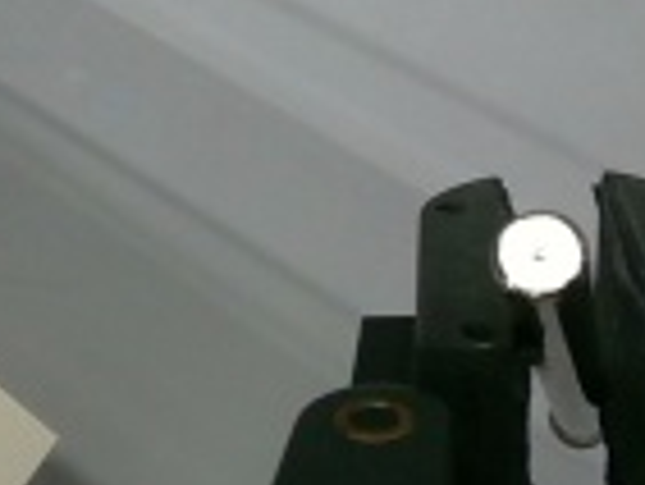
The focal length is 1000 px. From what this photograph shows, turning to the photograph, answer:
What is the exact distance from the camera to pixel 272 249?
0.198m

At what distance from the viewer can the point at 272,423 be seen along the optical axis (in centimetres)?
18.5

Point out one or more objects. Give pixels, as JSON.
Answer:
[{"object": "stud", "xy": [537, 253]}]

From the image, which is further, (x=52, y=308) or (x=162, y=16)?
(x=162, y=16)

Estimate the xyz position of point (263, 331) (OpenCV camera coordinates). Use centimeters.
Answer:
(-1.0, 1.7, 19.2)

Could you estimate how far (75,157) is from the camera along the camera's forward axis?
0.215 meters

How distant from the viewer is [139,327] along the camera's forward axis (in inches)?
7.77

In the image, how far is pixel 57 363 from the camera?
7.78 inches

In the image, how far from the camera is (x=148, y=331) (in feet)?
0.644

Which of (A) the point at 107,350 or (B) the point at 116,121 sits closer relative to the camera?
(A) the point at 107,350

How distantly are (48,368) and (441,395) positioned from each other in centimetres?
13.8

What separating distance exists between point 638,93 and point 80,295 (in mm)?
118

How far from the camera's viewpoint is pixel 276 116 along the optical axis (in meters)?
0.210

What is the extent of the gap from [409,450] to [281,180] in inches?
5.55

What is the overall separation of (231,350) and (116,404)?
0.023m

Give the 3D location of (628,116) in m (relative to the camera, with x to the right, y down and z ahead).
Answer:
(0.062, -0.025, 0.194)

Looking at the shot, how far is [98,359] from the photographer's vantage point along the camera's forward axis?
19.6 centimetres
